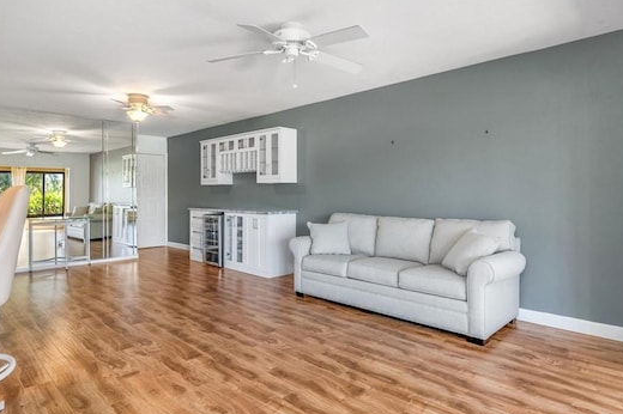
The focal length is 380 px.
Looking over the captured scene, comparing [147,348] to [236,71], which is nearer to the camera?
[147,348]

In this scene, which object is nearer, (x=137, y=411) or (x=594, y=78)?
(x=137, y=411)

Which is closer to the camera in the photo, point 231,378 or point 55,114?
point 231,378

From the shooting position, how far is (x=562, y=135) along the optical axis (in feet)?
11.8

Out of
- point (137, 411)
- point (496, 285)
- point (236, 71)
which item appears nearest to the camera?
point (137, 411)

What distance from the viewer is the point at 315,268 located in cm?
439

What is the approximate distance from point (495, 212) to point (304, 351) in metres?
2.40

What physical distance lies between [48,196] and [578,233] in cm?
719

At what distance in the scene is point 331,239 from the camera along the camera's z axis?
4.63 m

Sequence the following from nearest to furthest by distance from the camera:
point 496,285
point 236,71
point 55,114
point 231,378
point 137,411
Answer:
1. point 137,411
2. point 231,378
3. point 496,285
4. point 236,71
5. point 55,114

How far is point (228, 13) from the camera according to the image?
110 inches

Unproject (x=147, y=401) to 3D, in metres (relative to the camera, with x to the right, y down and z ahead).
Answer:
(-0.97, 1.14, 2.26)

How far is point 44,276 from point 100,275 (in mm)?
769

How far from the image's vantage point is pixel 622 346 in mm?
3223

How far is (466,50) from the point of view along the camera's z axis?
145 inches

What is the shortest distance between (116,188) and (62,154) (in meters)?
1.01

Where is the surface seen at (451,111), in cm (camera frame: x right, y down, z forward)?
(154, -106, 429)

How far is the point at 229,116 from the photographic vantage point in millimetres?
6620

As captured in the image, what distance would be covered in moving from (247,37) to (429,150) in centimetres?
242

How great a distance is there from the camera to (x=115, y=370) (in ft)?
8.66

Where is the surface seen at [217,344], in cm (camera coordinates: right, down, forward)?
(-77, 111, 314)

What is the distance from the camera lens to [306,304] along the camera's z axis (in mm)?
4308

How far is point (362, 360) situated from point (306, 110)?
13.3 ft
